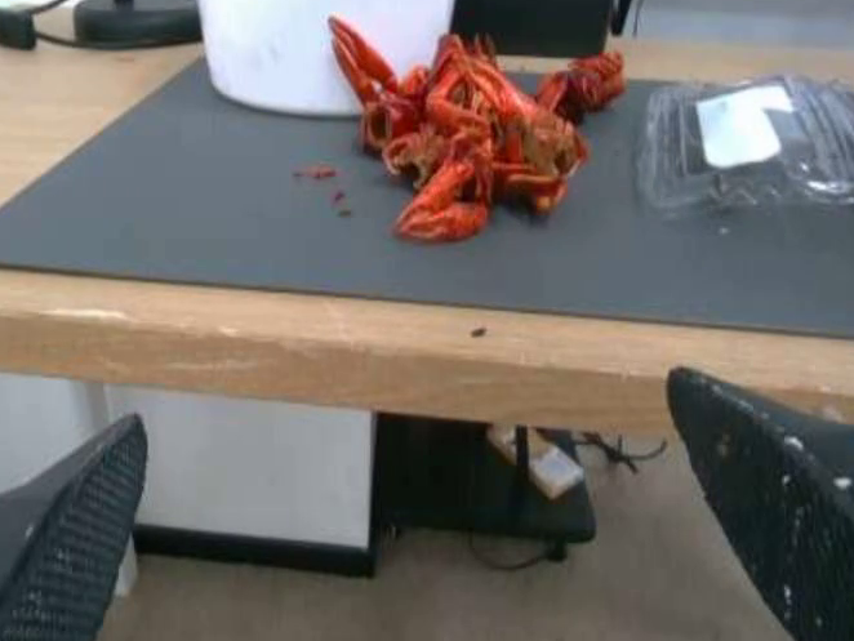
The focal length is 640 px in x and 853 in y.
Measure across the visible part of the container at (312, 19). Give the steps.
Real size ~ 18.0 cm
Opposite edges: (201, 22), (450, 17)
Apparent size = sqrt((450 - 201)**2 + (22 - 17)**2) = 249 px
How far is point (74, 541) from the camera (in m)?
0.095
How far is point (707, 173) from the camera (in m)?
0.345
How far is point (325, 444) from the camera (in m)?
1.083
